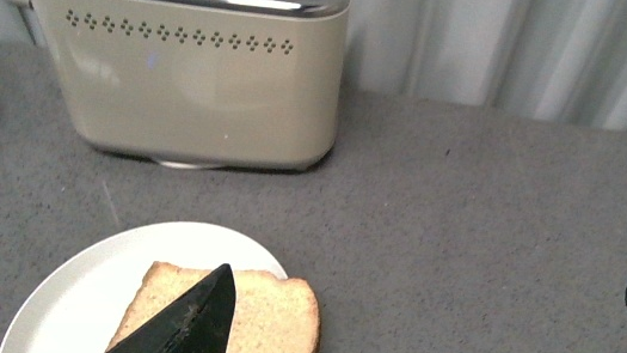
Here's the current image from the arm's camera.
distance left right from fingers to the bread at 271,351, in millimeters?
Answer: 82 mm left
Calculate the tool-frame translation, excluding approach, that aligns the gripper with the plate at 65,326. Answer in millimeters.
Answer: 230 mm left, then 188 mm down
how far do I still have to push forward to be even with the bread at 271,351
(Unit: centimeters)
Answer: About 13.6 cm
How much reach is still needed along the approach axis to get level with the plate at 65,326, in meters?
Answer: About 0.153 m
